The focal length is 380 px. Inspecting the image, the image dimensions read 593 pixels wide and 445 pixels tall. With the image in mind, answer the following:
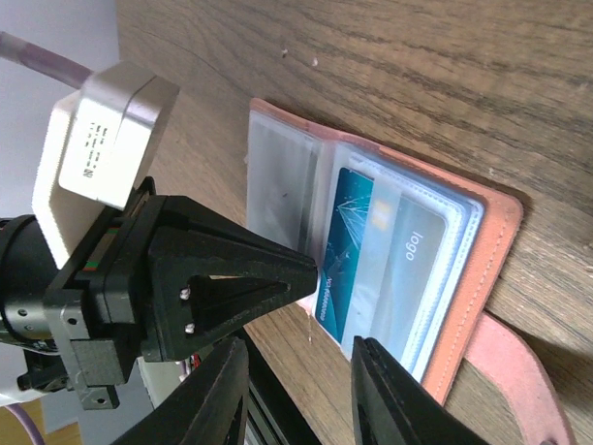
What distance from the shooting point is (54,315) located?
0.12 meters

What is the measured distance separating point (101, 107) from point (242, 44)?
13.2 cm

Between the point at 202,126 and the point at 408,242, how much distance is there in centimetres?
21.4

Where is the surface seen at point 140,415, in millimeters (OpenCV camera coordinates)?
(-1328, 1637, 3167)

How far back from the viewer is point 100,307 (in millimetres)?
131

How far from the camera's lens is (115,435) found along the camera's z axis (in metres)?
3.07

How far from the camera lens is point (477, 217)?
118 millimetres

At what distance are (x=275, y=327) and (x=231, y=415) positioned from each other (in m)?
0.19

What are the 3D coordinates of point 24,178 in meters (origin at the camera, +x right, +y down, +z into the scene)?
(-0.398, -0.064, 0.545)

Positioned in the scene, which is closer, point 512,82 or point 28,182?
point 512,82

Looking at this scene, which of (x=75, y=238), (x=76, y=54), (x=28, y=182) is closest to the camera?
(x=75, y=238)

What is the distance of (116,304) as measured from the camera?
0.13 metres

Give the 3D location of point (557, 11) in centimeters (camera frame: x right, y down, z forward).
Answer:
(6.7, -5.4, 9.7)

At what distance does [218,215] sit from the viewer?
18.4cm

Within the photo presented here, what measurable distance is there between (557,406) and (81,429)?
154.49 inches

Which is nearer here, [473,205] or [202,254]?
[473,205]

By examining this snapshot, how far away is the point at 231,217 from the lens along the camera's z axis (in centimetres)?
28.8

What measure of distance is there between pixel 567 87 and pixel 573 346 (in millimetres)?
73

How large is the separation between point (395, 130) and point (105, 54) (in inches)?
20.18

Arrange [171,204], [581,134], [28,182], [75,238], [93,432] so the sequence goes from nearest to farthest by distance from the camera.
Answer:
[581,134] < [75,238] < [171,204] < [28,182] < [93,432]

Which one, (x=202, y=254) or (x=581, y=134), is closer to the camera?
(x=581, y=134)

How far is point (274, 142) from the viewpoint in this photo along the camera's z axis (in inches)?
7.47

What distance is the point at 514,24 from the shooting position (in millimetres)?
105
